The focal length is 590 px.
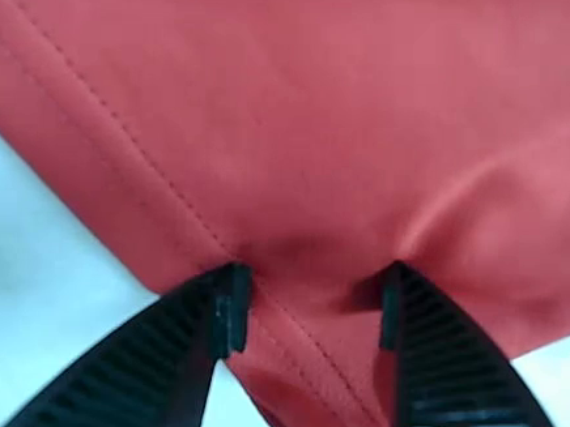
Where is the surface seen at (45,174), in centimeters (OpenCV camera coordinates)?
(-5.1, -0.8, 12.4)

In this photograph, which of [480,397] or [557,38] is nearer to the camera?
[480,397]

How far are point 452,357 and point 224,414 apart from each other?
0.08 m

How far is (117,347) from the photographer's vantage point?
0.10m

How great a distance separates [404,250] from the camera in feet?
0.45

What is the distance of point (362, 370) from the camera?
5.76 inches

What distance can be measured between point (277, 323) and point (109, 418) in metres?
0.06

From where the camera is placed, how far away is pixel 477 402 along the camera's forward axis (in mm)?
88

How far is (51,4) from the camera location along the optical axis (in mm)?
109

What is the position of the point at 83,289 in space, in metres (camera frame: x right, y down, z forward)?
(-0.047, 0.018, 0.137)

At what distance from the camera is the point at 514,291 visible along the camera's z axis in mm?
147

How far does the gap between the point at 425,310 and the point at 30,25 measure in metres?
0.09

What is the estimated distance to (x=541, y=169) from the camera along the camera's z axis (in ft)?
0.45

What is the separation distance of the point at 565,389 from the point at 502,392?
83 mm

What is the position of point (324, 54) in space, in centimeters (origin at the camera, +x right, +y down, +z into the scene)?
(0.8, -3.2, 11.9)

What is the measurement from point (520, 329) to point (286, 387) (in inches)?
2.27

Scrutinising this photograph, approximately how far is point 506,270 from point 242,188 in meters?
0.07

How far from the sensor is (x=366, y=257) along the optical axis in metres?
0.14

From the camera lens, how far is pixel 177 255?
0.13 m
